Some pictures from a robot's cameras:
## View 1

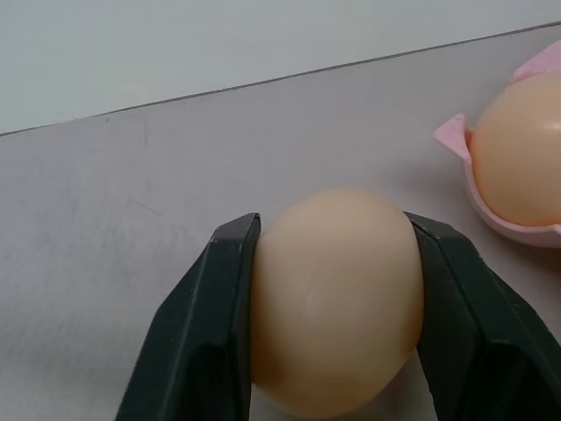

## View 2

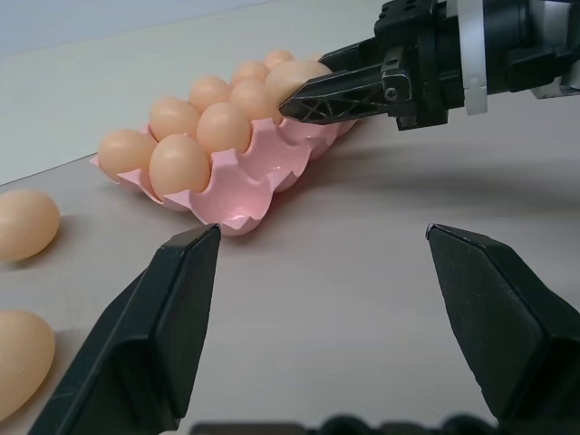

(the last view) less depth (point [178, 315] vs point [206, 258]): point [178, 315]
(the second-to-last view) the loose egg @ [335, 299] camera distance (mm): 73
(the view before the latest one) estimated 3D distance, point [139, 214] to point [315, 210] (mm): 60
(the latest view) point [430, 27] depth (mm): 173
